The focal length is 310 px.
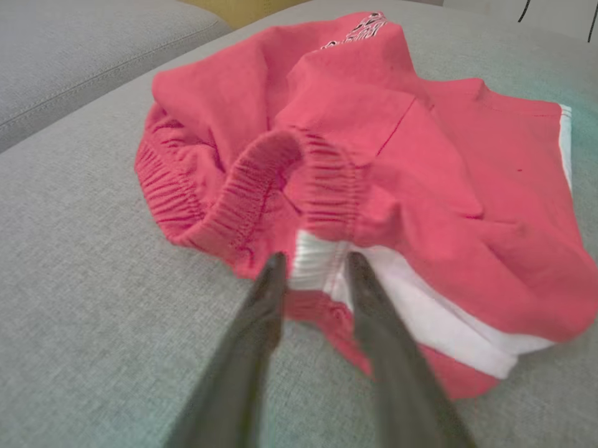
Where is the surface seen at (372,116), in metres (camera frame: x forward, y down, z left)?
(0.147, -0.052, -0.036)

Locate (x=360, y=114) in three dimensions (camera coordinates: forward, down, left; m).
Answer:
(0.147, -0.053, -0.030)

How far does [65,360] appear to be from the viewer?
11.1 cm

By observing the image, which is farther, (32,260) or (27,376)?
(32,260)

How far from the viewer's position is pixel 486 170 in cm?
16.7

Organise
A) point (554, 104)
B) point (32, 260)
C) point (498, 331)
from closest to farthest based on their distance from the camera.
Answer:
point (498, 331) → point (32, 260) → point (554, 104)

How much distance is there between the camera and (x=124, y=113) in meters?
0.235

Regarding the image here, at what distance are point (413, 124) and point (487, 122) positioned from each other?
10.0 centimetres

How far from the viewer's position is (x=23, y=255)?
14.6 centimetres

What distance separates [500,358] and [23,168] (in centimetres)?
28.1

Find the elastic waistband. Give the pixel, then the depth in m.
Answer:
(240, 198), 0.124 m

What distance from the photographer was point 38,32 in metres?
0.436

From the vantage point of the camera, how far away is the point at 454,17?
0.377 metres

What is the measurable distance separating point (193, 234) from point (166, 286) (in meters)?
0.028

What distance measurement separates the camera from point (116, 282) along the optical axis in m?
0.131

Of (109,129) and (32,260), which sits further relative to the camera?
(109,129)

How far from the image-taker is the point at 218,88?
152mm

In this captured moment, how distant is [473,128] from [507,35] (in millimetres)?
240
